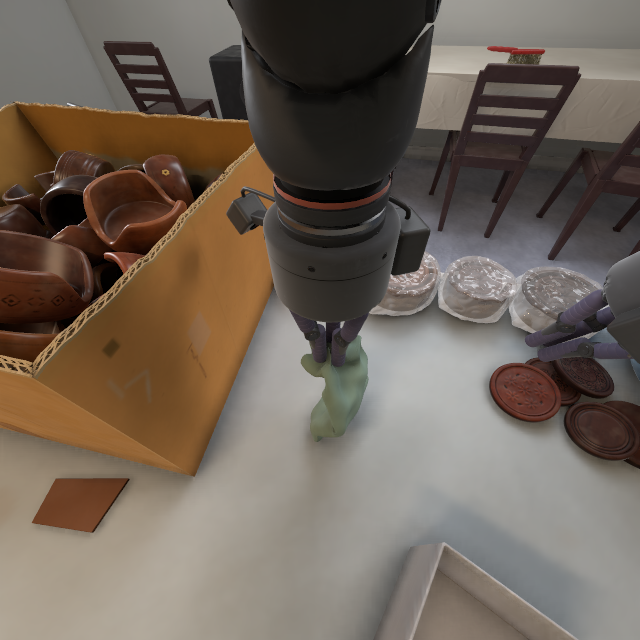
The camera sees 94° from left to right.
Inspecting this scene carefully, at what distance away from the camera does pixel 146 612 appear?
0.897 feet

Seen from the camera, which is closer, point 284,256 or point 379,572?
point 284,256

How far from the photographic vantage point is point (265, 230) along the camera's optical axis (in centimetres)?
17.0

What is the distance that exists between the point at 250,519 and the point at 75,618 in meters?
0.17

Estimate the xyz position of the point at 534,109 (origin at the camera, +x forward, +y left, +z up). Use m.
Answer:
(1.342, -0.979, 0.961)

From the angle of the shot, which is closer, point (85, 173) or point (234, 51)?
point (85, 173)

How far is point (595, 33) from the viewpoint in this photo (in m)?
1.79

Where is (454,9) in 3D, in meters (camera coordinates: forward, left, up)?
(1.865, -0.853, 1.970)

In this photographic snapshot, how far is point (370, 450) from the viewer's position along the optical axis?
0.36 metres

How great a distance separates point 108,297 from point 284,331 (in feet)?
0.98

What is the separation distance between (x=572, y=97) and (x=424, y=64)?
6.528 ft

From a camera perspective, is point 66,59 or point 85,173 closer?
point 85,173

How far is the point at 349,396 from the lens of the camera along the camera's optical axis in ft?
1.00

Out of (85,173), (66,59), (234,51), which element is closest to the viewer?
(85,173)

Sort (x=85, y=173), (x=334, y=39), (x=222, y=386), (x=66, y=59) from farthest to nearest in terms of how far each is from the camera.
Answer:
(x=66, y=59) > (x=85, y=173) > (x=222, y=386) > (x=334, y=39)

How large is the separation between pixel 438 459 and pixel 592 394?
221 millimetres

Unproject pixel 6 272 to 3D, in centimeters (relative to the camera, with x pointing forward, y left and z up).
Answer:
(25.4, 27.0, 4.1)

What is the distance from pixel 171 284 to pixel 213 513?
9.97 inches

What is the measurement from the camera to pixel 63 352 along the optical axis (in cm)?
16.3

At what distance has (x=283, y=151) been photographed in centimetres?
12.4

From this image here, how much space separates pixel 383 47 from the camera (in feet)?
0.32

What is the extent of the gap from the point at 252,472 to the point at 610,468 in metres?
0.42

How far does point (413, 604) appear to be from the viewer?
207mm
